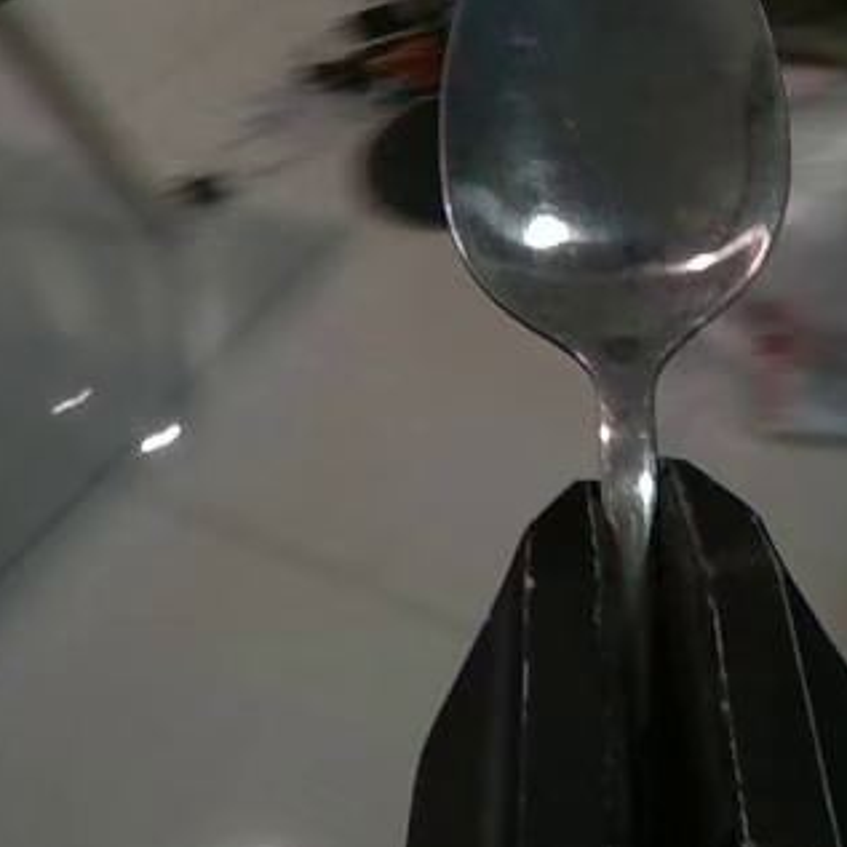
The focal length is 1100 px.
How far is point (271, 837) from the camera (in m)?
0.897
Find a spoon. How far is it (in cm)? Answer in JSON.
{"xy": [613, 105], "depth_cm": 12.5}
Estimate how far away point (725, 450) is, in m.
1.131
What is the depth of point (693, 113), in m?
0.125
